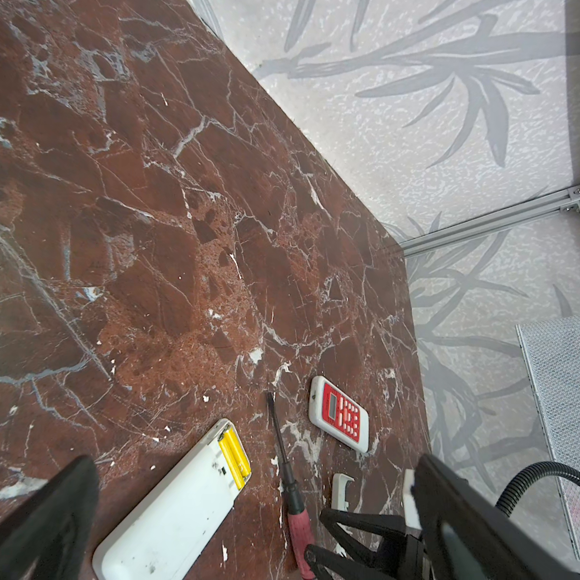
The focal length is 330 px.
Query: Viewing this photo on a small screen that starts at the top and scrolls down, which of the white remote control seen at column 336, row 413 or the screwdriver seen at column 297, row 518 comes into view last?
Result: The screwdriver
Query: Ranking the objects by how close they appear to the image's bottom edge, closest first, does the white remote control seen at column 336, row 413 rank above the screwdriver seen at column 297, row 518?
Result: No
